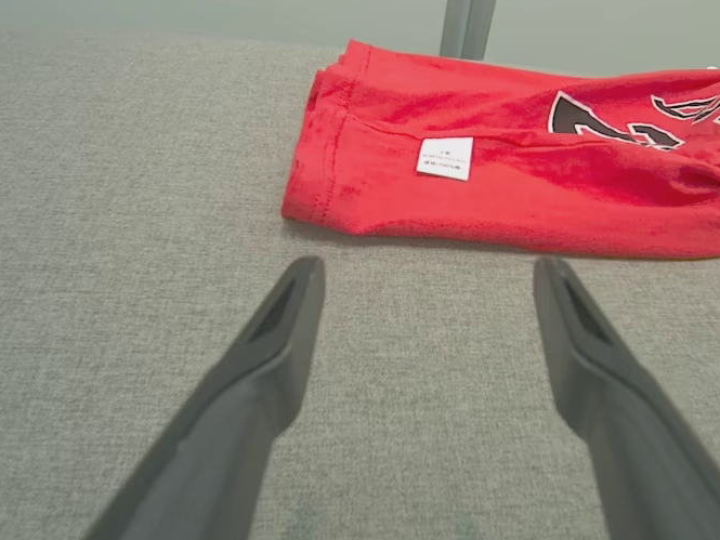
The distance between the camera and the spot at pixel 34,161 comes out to 25.9 cm.
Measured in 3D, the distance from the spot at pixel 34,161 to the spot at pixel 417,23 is 58.0 cm.
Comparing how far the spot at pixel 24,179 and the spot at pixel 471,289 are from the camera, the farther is the spot at pixel 24,179.
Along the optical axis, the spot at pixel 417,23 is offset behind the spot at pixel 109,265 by 49.1 cm.
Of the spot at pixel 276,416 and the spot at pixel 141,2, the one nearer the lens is the spot at pixel 276,416.
